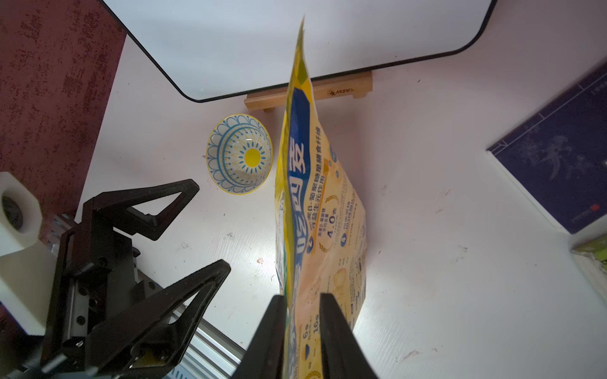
Q: During a right-to-left gripper sweep in the camera's view, is the dark blue book reached before or after the gripper's present spot?
A: before
Q: With the gripper at the image centre, which of its sides is more likely to bump the dark blue book, right or left?
A: right
